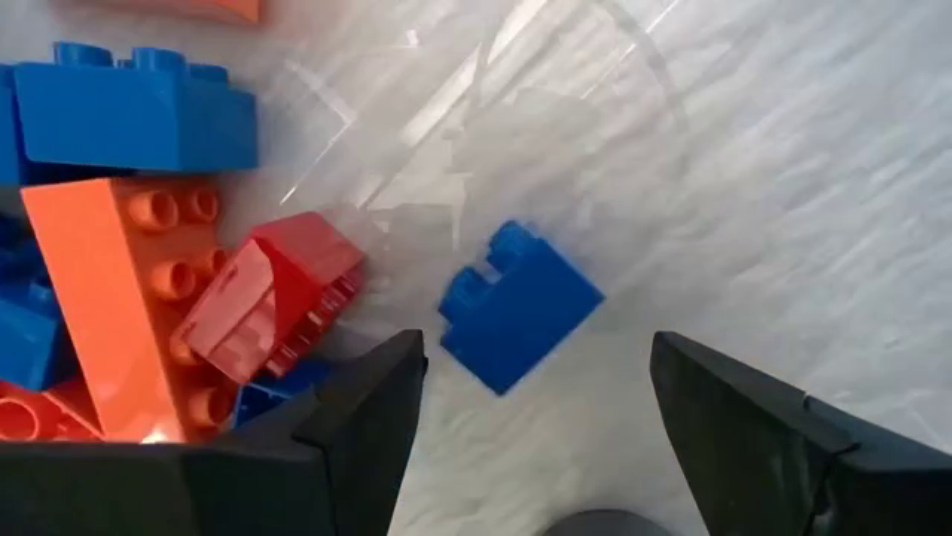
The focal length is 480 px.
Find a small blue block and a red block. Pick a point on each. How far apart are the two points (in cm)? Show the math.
Small blue block: at (262, 395), depth ≈ 11.3 cm
Red block: at (289, 282), depth ≈ 10.1 cm
Difference across the image ≈ 2.9 cm
Depth difference = 11.3 - 10.1 = 1.2 cm
Straight-line distance = sqrt(difference across the image^2 + depth difference^2) = sqrt(2.9^2 + 1.2^2) = 3.1 cm
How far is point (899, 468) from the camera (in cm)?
5.1
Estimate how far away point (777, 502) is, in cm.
6.6
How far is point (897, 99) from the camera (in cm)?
11.9
